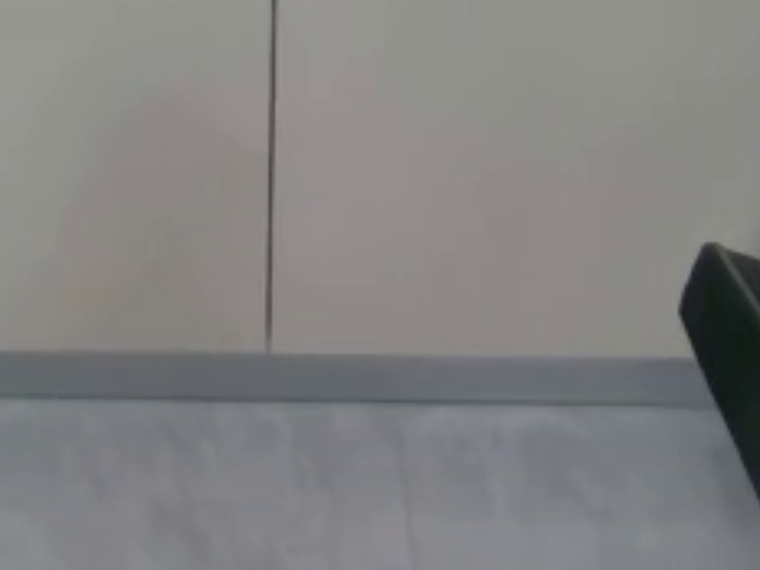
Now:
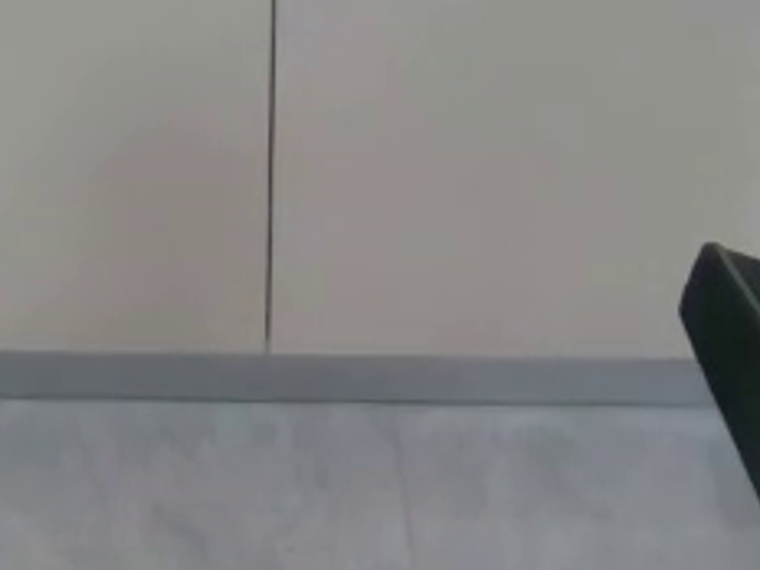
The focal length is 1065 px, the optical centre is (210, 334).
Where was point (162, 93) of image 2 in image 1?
[162, 92]
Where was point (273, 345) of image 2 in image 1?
[274, 345]
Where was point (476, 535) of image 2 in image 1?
[478, 536]
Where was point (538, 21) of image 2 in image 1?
[541, 19]
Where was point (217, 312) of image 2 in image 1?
[218, 312]
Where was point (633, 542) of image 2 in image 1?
[636, 542]
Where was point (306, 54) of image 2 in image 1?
[307, 52]
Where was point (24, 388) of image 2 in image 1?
[24, 387]
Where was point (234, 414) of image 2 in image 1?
[234, 414]
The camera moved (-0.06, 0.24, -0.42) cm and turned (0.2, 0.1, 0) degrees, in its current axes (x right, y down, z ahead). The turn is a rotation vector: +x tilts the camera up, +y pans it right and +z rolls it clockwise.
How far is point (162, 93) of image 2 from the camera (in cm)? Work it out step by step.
Match in image 1: (162, 92)
Lens distortion: small
Without the rotation = (162, 92) rotated by (-0.2, -0.1, 0) degrees = (160, 96)
Parallax in y = 96 − 93 = 3 px, too small to triangulate
Estimated depth ≈ 74.1 cm
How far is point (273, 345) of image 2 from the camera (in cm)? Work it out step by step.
Match in image 1: (274, 345)
Lens distortion: small
Without the rotation = (274, 345) rotated by (-0.2, -0.1, 0) degrees = (272, 349)
Parallax in y = 349 − 345 = 4 px, too small to triangulate
Estimated depth ≈ 91.0 cm
